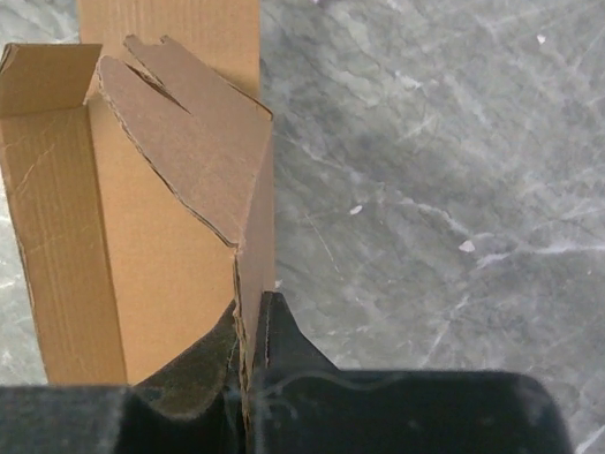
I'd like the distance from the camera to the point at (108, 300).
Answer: 27.0 cm
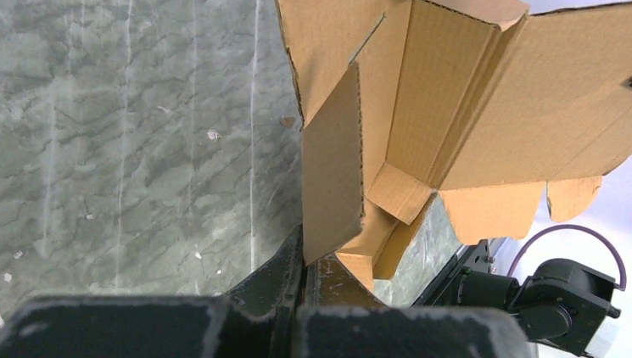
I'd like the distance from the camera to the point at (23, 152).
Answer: 15.2 cm
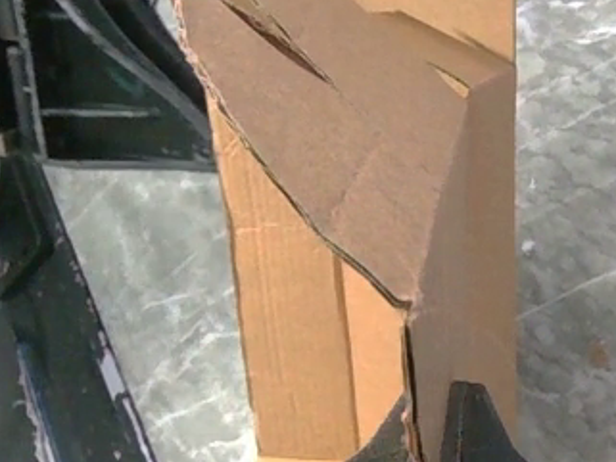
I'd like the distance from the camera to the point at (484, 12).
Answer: 24.1 cm
